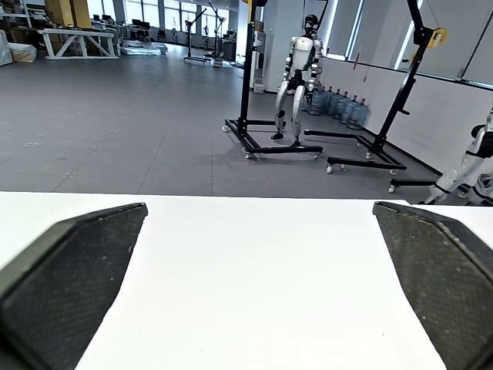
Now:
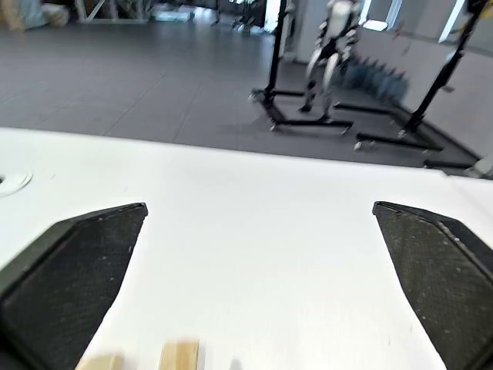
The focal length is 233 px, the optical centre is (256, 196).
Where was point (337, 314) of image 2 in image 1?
out of view
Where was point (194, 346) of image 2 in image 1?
out of view
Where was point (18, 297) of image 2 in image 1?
on the gripper
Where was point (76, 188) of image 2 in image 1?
hidden
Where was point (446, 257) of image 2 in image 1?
on the gripper
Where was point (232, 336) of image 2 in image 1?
out of view
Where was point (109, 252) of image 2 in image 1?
on the gripper
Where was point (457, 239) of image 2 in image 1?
on the gripper
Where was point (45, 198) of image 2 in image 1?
out of view
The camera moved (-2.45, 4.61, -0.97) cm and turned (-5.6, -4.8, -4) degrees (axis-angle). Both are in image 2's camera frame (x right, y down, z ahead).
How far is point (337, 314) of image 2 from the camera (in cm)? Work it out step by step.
Match in image 1: out of view, so can't triangulate
Estimated depth ≈ 21.9 cm
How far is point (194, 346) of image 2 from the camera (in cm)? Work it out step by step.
Match in image 1: out of view, so can't triangulate
Estimated depth ≈ 17.6 cm
